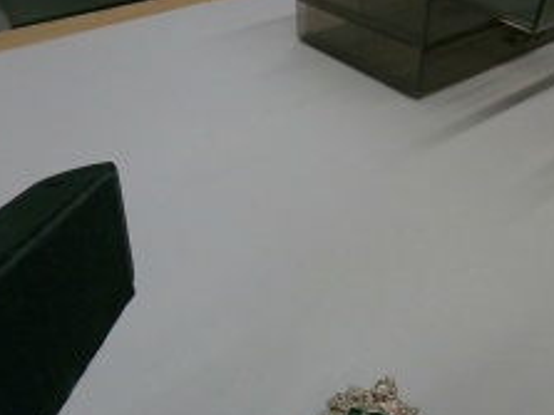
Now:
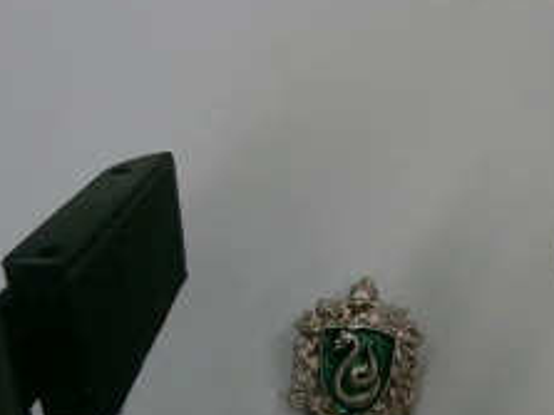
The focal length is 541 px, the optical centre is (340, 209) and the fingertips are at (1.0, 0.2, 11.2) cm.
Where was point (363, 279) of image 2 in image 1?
[388, 377]
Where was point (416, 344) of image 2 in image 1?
out of view
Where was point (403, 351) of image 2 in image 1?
out of view
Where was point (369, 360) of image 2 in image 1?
out of view
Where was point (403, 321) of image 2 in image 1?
out of view
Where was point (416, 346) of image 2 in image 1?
out of view
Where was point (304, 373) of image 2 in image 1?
out of view
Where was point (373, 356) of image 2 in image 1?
out of view
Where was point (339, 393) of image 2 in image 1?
out of view
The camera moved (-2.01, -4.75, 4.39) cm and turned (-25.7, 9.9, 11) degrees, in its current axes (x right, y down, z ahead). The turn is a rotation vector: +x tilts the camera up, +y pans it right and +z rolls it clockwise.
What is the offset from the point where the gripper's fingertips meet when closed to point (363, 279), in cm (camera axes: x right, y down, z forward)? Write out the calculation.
Same point in image 1: (388, 377)
Lens distortion: small
Without the rotation = (388, 377) rotated by (25.7, -9.9, -11) degrees = (300, 127)
Disparity in y = 127 - 279 = -152 px
Pixels from centre = 127 - 209 = -82 px
Depth = (focal length * move down - pixels from centre * move ahead) / disparity = (541 * (-4.75) - (-82) * 4.39) / (-152) = (-2569.75 - (-359.98)) / (-152) = -2209.77 / (-152) = 14.5 cm
Right of the camera = (x - centre x) * depth / focal length = (363 - 340) * 14.5 / 541 = 0.6 cm
Down from the camera = (y - centre y) * depth / focal length = (279 - 209) * 14.5 / 541 = 1.9 cm
Offset = (right, down, depth) - fingertips = (0.6, 1.9, 14.5) - (1.0, 0.2, 11.2) = (-0.4, 1.7, 3.3) cm
Between the fingers? no
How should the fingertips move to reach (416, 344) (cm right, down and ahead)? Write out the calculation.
Same point in image 1: out of view, so can't triangulate
Estimated depth ≈ 14.4 cm
Right of the camera = (x - centre x) * depth / focal length = (416 - 340) * 14.4 / 541 = 2.0 cm
Down from the camera = (y - centre y) * depth / focal length = (344 - 209) * 14.4 / 541 = 3.6 cm
Offset = (right, down, depth) - fingertips = (2.0, 3.6, 14.4) - (1.0, 0.2, 11.2) = (1.0, 3.4, 3.2) cm
Between the fingers? no
